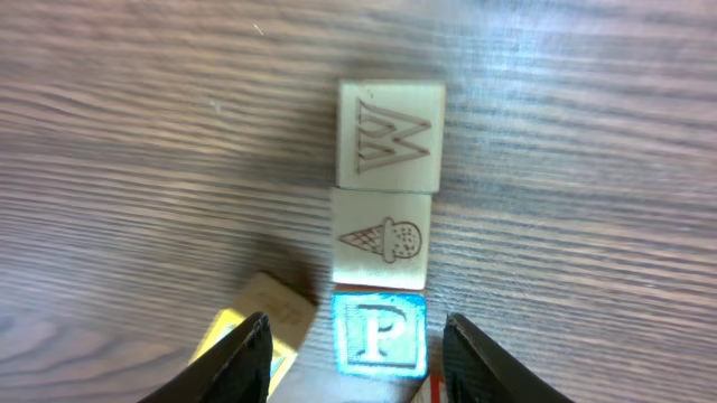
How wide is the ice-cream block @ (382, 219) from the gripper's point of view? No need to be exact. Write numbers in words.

three centimetres

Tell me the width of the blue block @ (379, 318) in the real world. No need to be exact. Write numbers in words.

three centimetres

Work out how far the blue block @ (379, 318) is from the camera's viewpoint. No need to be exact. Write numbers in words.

eleven centimetres

